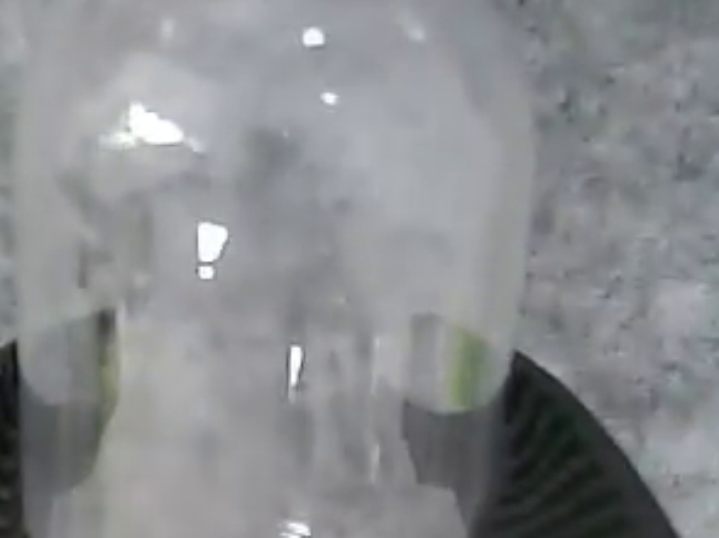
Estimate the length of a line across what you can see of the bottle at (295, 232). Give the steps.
True span ≈ 6.6 cm
Edges: (18, 232), (527, 232)
Span in pixels = 527 − 18 = 509 px
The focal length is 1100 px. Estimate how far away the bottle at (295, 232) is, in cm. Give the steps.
Depth = focal length × true span / span in pixels = 1100 × 6.6 / 509 = 14.3 cm
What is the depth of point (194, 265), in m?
0.134
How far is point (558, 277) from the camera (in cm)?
15.5
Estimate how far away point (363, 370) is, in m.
0.137
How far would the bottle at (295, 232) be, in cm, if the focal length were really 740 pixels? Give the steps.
Depth = focal length × true span / span in pixels = 740 × 6.6 / 509 = 9.6 cm
